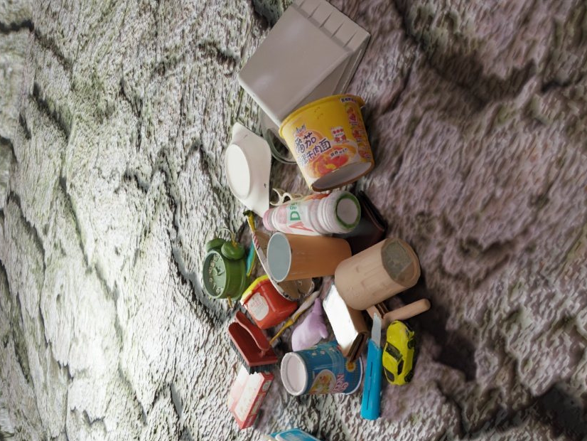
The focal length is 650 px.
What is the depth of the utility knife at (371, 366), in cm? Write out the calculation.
Edge pixels: (378, 314), (369, 420)
True size across the view: about 16.5 cm
Size in pixels = sqrt((378 - 369)^2 + (420 - 314)^2) = 106 px
Distance = focal length * true size / size in pixels = 650 * 16.5 / 106 = 101.2 cm
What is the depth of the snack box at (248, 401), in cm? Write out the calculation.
Edge pixels: (267, 372), (241, 429)
True size across the view: about 12.9 cm
Size in pixels = sqrt((267 - 241)^2 + (429 - 372)^2) = 63 px
Distance = focal length * true size / size in pixels = 650 * 12.9 / 63 = 133.1 cm
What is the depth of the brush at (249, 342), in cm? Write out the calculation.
Edge pixels: (236, 312), (272, 371)
True size across the view: about 13.6 cm
Size in pixels = sqrt((272 - 236)^2 + (371 - 312)^2) = 69 px
Distance = focal length * true size / size in pixels = 650 * 13.6 / 69 = 128.1 cm
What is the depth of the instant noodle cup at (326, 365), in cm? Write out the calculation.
Edge pixels: (280, 369), (363, 366)
True size across the view: about 13.7 cm
Size in pixels = sqrt((363 - 280)^2 + (369 - 366)^2) = 83 px
Distance = focal length * true size / size in pixels = 650 * 13.7 / 83 = 107.3 cm
